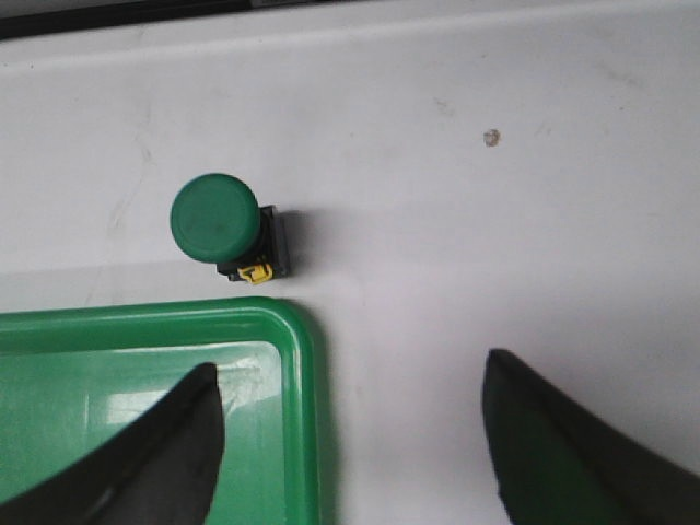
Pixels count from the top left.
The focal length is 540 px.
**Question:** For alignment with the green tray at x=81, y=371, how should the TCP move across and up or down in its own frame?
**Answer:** left: 6.0 inches; down: 3.9 inches

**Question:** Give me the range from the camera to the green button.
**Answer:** 9.1 inches

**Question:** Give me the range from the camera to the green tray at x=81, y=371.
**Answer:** 11.9 inches

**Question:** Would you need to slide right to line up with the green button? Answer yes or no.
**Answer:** no

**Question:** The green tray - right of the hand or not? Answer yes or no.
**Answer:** no

